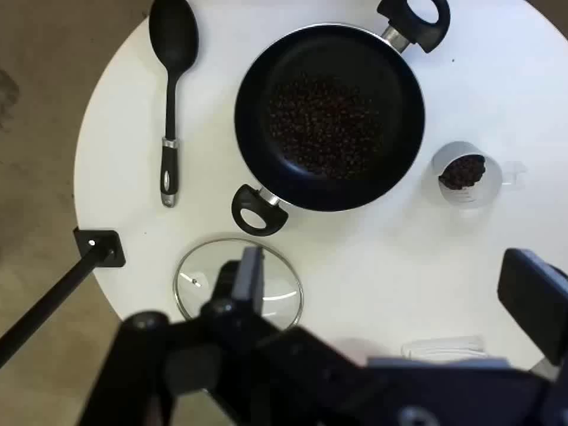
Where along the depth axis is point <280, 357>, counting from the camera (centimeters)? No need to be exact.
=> 9 cm
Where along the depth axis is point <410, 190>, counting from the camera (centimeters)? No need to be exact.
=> 69 cm
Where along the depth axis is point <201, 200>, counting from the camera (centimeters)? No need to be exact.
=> 76 cm
